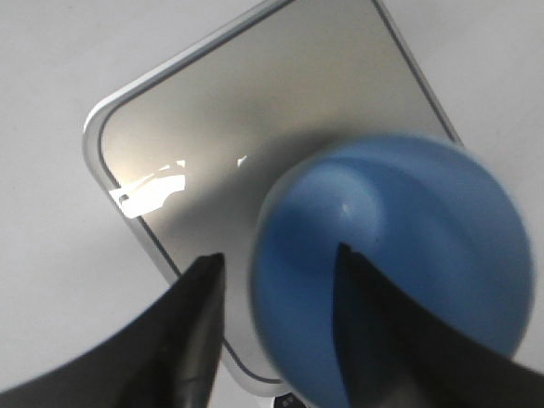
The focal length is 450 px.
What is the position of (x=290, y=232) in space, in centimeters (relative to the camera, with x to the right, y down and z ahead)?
(0.8, 1.2, 19.9)

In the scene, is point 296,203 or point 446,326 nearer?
point 446,326

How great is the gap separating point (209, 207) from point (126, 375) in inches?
4.96

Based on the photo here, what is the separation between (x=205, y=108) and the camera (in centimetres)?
18.5

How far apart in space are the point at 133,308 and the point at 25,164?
84mm

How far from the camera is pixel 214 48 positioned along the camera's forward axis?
18.3 cm

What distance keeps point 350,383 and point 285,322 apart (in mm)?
63

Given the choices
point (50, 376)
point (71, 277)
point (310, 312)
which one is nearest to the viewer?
point (50, 376)

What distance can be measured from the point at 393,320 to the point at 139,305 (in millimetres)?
169

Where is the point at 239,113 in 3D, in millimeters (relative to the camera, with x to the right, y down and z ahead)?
(-13, -37, 187)

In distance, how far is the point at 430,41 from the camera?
22.9 centimetres

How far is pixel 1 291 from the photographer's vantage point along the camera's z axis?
0.715 ft

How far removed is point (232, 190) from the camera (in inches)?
7.53

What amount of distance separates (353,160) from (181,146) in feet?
0.238

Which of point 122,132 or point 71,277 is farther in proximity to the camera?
point 71,277

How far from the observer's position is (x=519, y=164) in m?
0.245

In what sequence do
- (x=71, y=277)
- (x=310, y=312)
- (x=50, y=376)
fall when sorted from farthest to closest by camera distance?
1. (x=71, y=277)
2. (x=310, y=312)
3. (x=50, y=376)

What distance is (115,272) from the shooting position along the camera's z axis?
0.735 ft

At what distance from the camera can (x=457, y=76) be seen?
234 millimetres

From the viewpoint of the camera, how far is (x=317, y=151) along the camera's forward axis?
193 mm

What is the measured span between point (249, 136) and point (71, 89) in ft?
0.294

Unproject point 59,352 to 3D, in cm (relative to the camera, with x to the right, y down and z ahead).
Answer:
(-10.1, 7.0, 22.5)

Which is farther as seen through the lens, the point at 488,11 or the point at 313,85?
the point at 488,11
